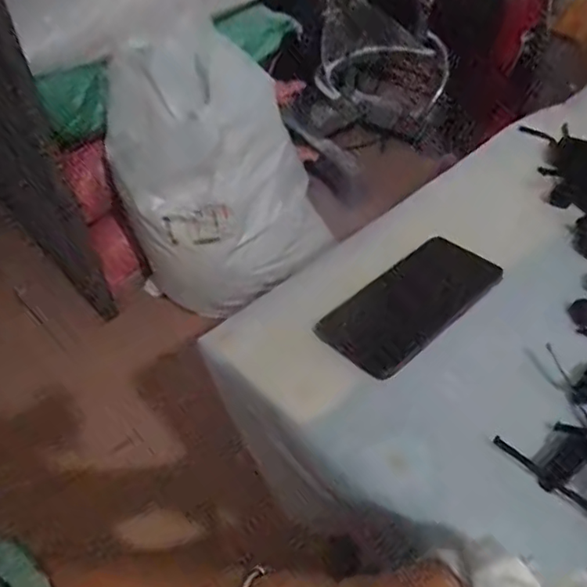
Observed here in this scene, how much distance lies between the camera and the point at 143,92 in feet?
3.185

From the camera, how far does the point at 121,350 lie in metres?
1.253

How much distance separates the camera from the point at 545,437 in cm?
40.1

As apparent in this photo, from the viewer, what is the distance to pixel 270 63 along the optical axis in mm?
1311

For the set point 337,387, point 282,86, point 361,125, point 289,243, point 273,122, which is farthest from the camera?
point 361,125

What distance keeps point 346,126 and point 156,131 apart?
2.199ft

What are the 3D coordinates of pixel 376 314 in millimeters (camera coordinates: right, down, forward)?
(69, 17, 487)

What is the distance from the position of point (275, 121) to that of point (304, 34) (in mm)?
326

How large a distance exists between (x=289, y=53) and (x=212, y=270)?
0.544 m

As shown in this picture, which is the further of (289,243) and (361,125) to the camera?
(361,125)

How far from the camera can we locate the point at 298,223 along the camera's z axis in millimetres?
1216

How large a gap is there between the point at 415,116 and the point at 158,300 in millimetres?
835

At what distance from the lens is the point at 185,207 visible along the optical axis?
102.3 centimetres

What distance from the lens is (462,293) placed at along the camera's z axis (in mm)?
503

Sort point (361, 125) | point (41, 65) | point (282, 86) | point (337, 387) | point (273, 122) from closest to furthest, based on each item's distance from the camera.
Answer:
point (337, 387)
point (41, 65)
point (273, 122)
point (282, 86)
point (361, 125)

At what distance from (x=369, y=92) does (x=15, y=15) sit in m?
0.970

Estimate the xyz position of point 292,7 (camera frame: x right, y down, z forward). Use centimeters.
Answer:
(-0.2, -60.5, 126.8)

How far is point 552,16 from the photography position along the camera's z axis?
57.80 inches

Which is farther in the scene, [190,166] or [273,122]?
[273,122]

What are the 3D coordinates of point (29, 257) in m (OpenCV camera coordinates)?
(-0.463, -0.062, 1.040)

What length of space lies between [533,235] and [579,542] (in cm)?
29.8

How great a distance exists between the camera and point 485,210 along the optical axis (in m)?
0.586

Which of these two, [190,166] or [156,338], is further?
[156,338]
